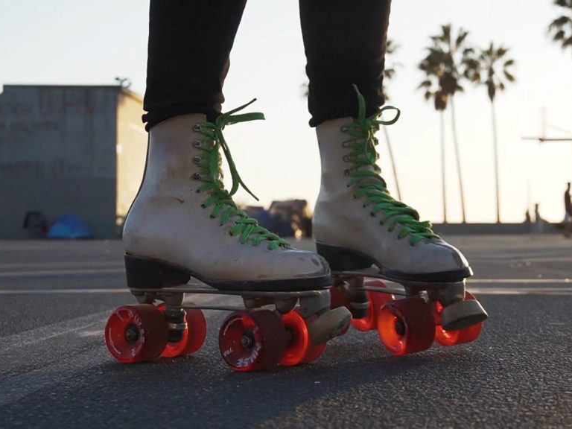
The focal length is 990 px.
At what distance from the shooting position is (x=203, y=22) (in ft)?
7.28

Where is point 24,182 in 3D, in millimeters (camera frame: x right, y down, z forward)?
(-10632, -1286, 40018)

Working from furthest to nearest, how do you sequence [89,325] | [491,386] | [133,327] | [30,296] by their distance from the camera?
[30,296], [89,325], [133,327], [491,386]

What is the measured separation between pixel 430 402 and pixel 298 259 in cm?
53

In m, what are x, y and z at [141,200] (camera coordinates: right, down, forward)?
(-0.34, -0.03, 2.32)

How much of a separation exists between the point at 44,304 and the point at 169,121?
1.90m

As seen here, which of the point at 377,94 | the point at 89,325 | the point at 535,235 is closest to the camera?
the point at 377,94

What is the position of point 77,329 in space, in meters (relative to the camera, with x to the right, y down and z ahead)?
(-0.60, 0.33, 2.86)

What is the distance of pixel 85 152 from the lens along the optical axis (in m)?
39.9

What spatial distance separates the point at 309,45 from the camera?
248cm

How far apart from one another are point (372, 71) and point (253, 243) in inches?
25.0

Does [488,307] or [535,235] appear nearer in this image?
[488,307]

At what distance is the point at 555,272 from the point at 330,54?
468 centimetres

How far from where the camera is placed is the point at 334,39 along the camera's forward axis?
2.45 metres

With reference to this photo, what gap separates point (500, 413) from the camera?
4.89 ft

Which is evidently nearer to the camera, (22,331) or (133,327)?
(133,327)

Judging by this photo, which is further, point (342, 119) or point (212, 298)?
point (212, 298)

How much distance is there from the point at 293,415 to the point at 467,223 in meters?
49.9

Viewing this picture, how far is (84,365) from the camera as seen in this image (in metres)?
2.08

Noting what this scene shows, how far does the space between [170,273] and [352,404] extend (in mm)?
782

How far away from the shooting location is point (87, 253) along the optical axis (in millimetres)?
13310

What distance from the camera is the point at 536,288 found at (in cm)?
478

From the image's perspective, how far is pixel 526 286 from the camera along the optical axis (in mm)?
5076
